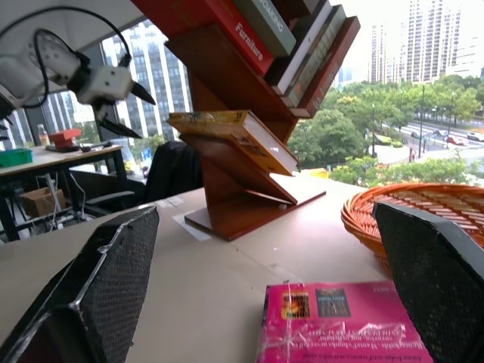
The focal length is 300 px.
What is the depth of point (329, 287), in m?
0.339
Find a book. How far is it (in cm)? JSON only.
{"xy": [237, 126], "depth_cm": 45.8}
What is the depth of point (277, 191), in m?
0.634
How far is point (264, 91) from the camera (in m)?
0.555
